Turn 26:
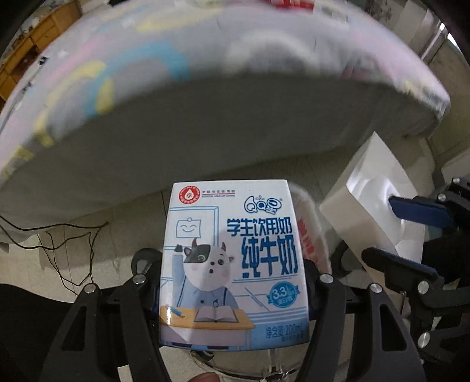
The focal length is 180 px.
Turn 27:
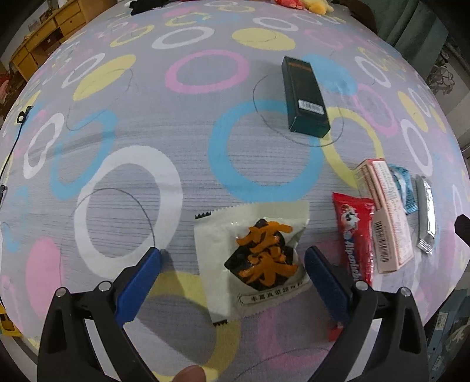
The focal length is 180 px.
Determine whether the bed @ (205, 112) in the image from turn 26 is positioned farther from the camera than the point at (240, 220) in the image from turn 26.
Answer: Yes
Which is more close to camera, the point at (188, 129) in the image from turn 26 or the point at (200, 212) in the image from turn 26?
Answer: The nearer one is the point at (200, 212) in the image from turn 26.
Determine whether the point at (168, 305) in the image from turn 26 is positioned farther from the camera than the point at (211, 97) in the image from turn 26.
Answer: No
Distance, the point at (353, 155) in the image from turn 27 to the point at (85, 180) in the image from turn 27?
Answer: 25.9 centimeters
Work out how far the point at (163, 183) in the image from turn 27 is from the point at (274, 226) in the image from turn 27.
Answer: Best guess: 8.4 centimeters.
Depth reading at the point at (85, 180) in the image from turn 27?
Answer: 12.5 centimeters.
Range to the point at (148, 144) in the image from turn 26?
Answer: Its depth is about 17.5 centimeters.
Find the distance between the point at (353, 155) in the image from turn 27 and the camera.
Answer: 14.8 centimeters or so.
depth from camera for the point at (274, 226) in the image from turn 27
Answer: I'd estimate 10.4 centimeters.
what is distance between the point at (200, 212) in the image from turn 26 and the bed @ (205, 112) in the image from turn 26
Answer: About 11.4 centimeters, straight-line.
